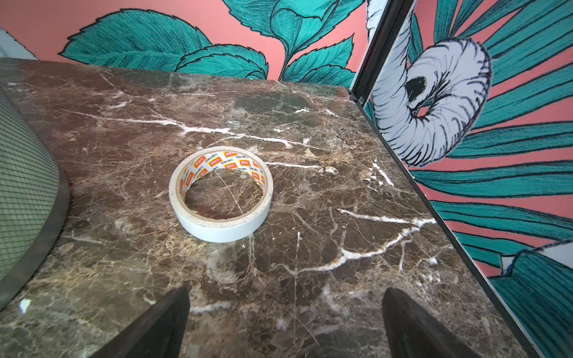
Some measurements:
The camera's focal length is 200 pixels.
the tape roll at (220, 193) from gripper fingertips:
13.5 cm
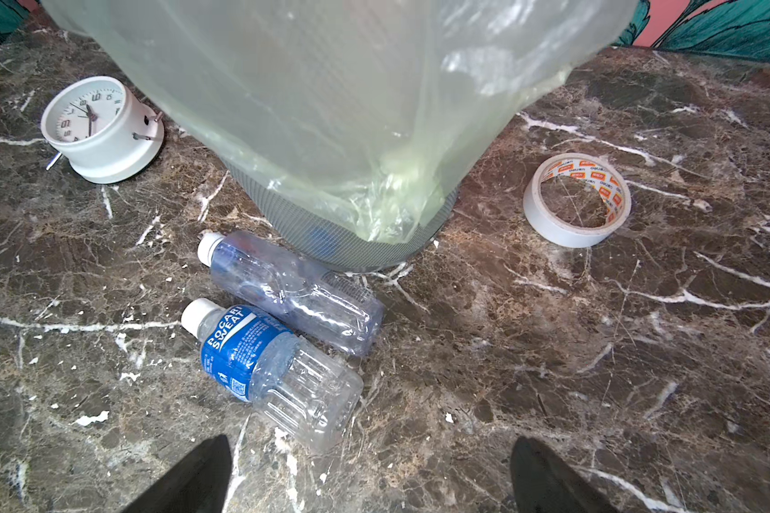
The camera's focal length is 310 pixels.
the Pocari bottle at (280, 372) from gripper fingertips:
14.5 cm
